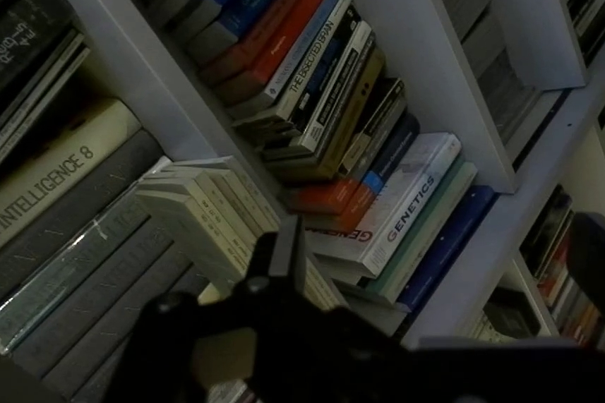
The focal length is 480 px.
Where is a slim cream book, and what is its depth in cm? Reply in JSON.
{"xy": [50, 173], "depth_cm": 50.7}
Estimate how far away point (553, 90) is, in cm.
103.9
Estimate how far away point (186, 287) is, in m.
0.603
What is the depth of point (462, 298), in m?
0.710
